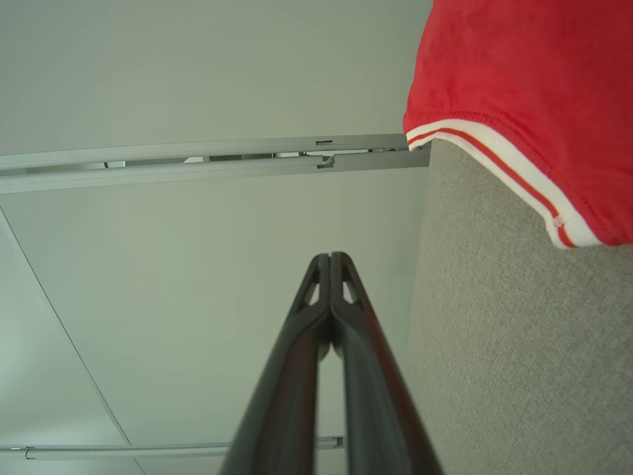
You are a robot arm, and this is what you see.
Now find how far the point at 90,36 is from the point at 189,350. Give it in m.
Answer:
About 0.726 m.
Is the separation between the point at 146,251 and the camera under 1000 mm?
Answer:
Yep.
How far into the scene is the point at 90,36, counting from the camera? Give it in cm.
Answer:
About 54.4 cm.
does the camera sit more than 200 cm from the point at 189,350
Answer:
Nope.
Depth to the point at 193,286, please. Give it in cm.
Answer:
About 77.9 cm.
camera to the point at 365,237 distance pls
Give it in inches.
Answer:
About 29.2 in.
